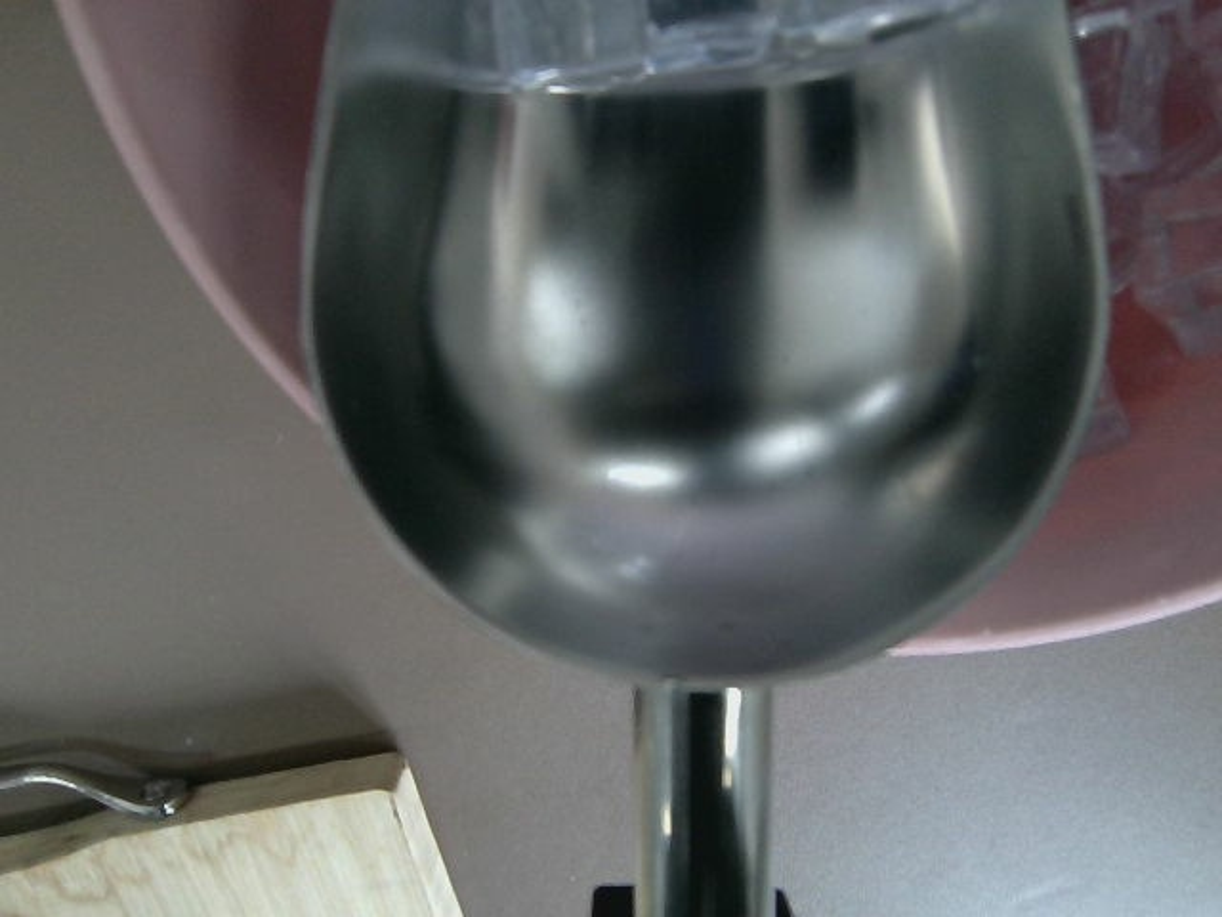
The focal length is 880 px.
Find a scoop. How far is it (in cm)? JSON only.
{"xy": [707, 373], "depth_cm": 11.8}
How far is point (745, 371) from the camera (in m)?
0.118
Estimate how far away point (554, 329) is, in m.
0.117
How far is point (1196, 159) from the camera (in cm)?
15.0
